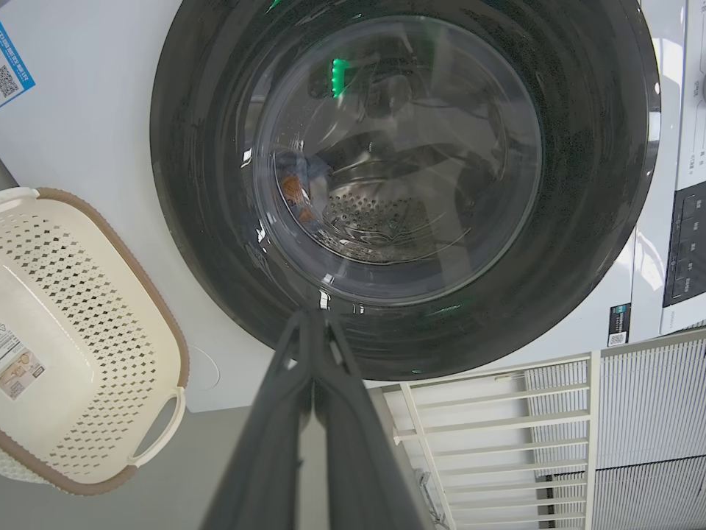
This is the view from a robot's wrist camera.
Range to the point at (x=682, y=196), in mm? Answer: Looks like 372 mm.
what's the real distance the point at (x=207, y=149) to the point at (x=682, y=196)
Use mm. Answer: My estimate is 472 mm.
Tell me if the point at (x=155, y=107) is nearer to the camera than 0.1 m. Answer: no
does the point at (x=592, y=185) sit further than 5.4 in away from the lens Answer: yes
